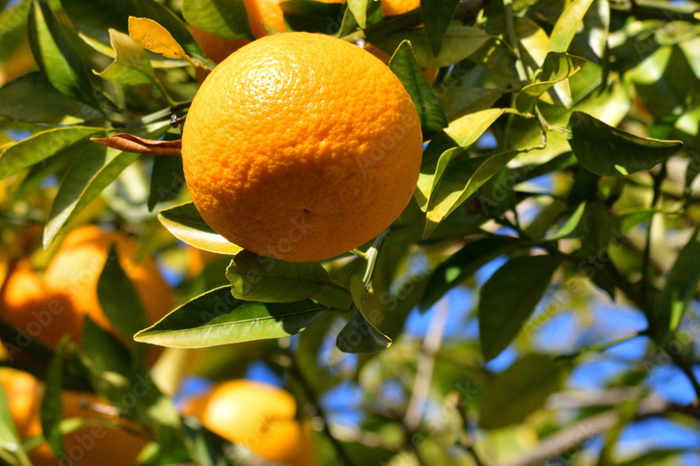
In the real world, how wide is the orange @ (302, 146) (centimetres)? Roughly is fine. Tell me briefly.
Edge to edge, the orange @ (302, 146) spans 7 centimeters.
